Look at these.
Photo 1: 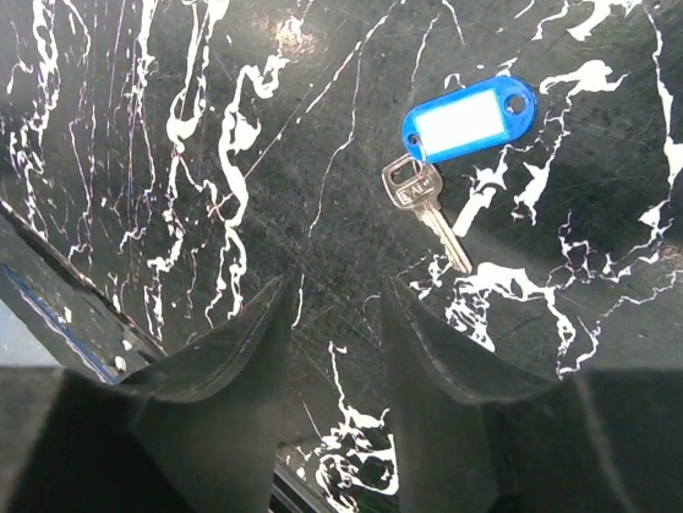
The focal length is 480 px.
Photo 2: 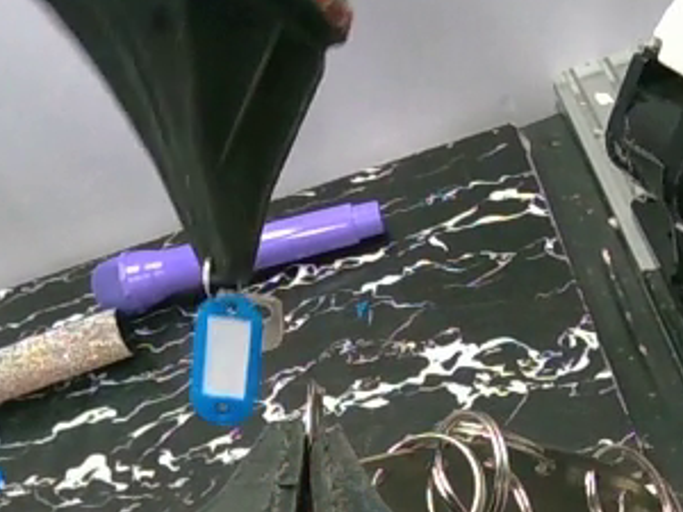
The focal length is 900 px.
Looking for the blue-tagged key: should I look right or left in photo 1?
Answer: right
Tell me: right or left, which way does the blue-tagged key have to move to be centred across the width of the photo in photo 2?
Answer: right
